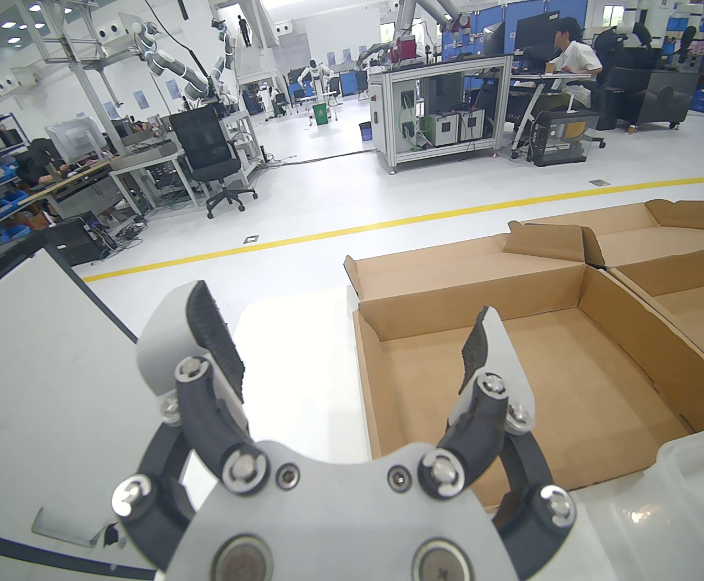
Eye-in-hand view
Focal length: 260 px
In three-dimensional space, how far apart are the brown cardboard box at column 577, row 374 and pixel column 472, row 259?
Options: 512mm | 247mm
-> 247mm
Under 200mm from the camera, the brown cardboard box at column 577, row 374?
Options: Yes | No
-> No
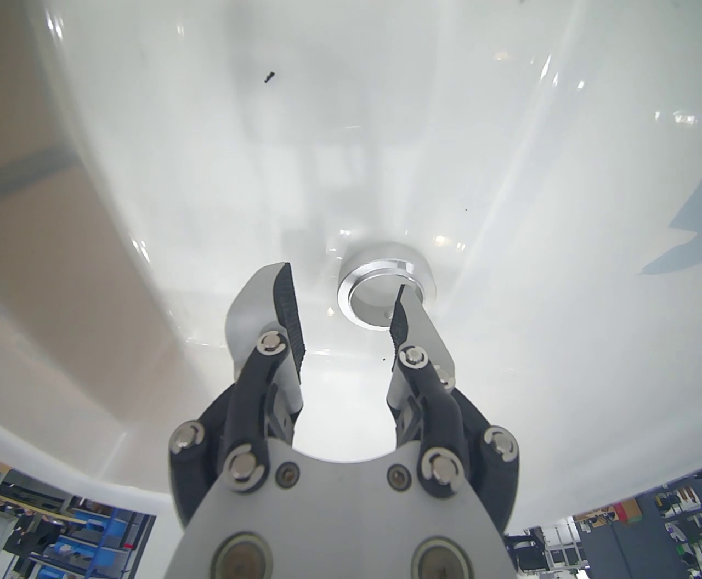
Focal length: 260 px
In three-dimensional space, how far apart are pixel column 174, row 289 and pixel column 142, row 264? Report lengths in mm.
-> 21mm
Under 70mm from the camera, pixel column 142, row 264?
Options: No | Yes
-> No
